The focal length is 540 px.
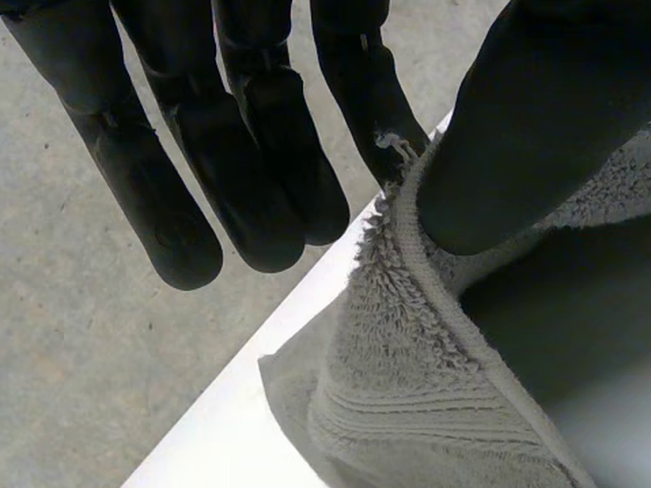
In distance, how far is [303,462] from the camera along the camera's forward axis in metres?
0.334

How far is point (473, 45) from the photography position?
2.637 ft

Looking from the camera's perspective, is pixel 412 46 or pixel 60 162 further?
pixel 412 46

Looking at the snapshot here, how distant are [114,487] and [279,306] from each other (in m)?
0.282

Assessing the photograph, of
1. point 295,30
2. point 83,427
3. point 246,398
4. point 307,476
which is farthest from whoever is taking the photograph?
point 295,30

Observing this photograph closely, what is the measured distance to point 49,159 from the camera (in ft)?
1.930

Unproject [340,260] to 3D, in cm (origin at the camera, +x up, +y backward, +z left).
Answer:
(-1.9, -61.9, -1.7)

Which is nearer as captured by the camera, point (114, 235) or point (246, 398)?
point (246, 398)

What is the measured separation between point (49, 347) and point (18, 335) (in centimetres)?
3.4

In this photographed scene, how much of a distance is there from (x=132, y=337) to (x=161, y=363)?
0.045 m

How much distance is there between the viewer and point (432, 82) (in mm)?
775

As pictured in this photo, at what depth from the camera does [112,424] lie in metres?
0.600

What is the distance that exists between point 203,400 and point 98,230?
0.747 feet

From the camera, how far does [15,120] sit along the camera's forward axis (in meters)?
0.578

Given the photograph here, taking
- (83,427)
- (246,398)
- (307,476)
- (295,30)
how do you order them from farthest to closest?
1. (295,30)
2. (83,427)
3. (246,398)
4. (307,476)

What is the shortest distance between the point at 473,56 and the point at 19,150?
620 mm

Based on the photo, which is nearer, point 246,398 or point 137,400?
point 246,398

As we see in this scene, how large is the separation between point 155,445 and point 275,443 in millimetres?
298

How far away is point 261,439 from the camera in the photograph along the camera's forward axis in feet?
1.334

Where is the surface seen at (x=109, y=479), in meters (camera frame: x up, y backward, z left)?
(-0.270, -0.596, 0.248)

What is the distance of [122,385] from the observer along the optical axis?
60.7cm

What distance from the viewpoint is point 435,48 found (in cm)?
77.8

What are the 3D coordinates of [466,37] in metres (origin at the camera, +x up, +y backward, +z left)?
(0.304, -0.799, -0.208)
